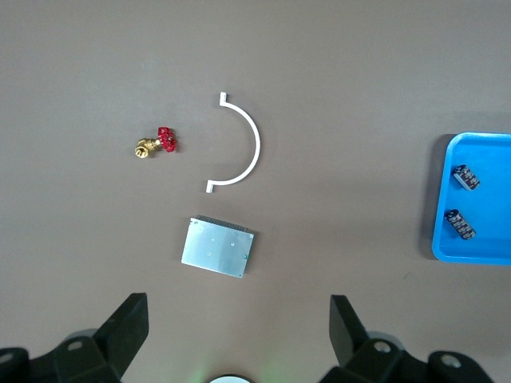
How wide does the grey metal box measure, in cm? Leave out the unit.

12.7

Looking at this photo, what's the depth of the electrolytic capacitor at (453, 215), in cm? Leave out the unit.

61.8

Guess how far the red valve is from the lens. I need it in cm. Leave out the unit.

58.8

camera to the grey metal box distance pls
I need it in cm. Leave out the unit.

62.6

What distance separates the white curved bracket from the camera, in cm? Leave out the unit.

59.6

